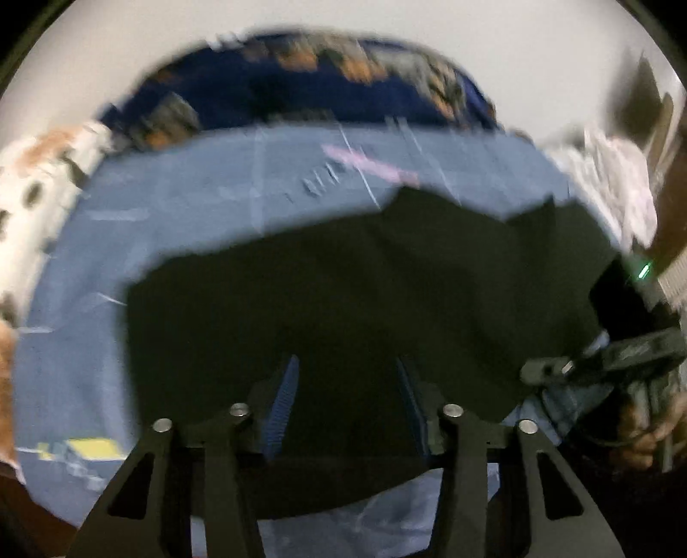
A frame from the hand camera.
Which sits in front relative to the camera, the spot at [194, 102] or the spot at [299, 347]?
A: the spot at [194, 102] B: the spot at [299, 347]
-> B
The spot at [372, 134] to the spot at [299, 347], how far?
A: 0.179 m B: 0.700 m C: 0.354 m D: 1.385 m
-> C
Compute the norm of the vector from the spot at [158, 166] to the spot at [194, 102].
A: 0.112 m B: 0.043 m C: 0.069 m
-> A
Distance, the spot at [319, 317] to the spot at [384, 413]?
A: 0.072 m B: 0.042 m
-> A
